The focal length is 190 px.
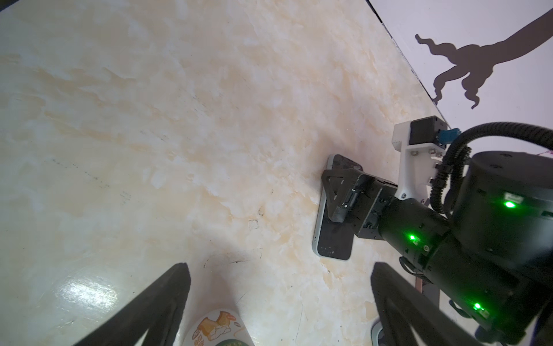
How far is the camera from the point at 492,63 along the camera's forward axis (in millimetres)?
429

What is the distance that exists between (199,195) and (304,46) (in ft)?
0.873

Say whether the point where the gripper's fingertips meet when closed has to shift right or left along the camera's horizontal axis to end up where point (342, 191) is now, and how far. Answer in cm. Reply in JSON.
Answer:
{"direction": "right", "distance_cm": 7.8}

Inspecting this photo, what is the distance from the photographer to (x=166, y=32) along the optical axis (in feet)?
0.718

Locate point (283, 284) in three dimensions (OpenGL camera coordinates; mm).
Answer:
(6, -149, -257)

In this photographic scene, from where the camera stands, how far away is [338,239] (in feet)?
0.972

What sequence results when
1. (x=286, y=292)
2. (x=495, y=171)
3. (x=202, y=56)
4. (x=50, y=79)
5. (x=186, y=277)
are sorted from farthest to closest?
1. (x=286, y=292)
2. (x=202, y=56)
3. (x=50, y=79)
4. (x=495, y=171)
5. (x=186, y=277)

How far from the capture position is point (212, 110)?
0.235 meters

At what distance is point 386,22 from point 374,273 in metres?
0.545

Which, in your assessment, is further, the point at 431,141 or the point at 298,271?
the point at 298,271

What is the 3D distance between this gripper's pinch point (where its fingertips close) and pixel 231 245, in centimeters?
15.2

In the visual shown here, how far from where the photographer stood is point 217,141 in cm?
23.3

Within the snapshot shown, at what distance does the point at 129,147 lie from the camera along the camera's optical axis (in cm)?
19.3

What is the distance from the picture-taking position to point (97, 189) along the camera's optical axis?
0.178 metres

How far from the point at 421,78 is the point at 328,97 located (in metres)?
0.357

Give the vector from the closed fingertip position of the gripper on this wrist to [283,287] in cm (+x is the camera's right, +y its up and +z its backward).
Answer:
(0.6, -10.2, -16.2)

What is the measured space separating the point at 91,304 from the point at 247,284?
144mm

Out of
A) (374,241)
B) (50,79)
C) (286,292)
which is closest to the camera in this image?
(50,79)

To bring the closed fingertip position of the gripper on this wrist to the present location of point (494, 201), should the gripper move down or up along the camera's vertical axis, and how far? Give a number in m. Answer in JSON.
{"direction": "up", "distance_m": 0.027}

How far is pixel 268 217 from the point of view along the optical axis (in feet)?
0.839

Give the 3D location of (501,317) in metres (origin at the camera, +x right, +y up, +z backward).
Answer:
(0.159, -0.103, -0.139)

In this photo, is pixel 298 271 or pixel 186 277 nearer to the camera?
pixel 186 277

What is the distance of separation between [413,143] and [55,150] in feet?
1.147

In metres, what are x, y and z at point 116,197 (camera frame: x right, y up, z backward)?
(-0.156, -0.029, -0.184)

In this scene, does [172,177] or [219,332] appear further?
[172,177]

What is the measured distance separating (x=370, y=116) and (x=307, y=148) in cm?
16.8

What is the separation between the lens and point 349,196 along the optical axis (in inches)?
9.03
